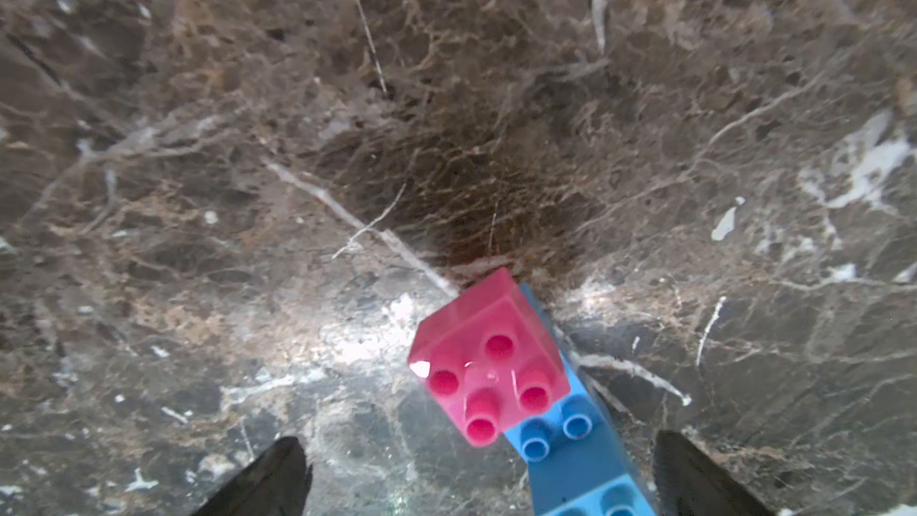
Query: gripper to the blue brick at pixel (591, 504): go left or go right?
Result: I'm going with right.
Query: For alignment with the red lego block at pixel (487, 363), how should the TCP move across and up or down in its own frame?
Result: Move 0.001 m right and 0.023 m up.
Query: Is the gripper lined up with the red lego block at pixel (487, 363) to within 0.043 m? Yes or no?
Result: Yes
